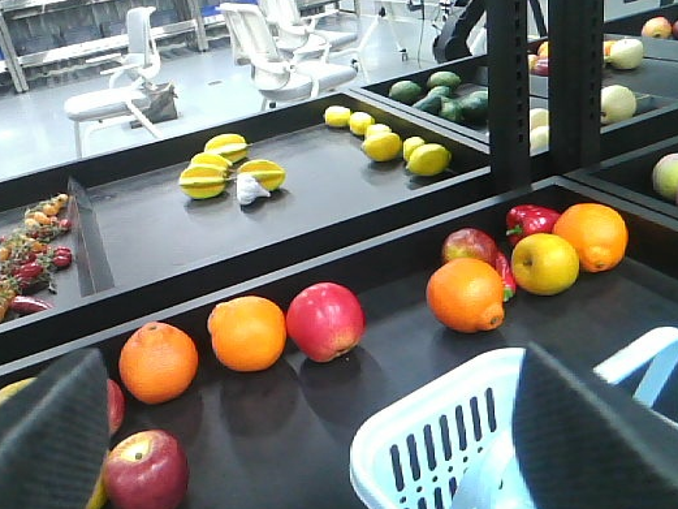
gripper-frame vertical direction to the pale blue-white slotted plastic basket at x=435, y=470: down
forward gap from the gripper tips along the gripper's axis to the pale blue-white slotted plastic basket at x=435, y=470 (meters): 0.309
